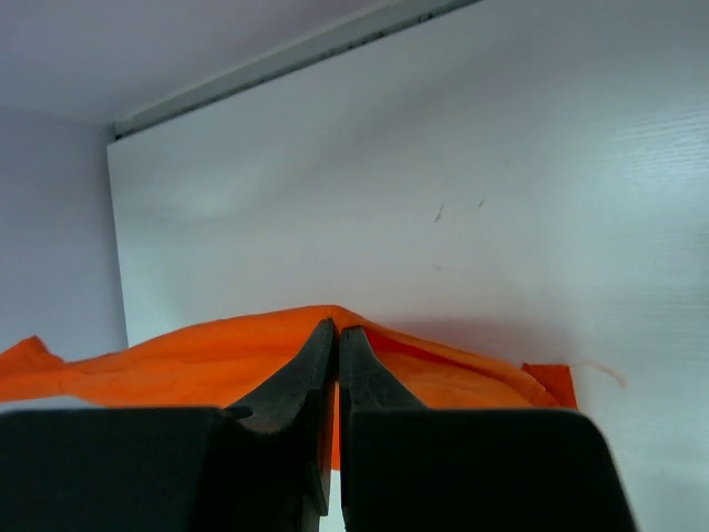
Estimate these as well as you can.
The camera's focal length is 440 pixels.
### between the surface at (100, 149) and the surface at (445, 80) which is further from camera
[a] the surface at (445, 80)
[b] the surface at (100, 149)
[b]

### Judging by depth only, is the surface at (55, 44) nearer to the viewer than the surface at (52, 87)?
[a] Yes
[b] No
[a]

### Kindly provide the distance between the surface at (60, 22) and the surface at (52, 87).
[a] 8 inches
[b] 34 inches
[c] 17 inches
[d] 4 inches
[a]

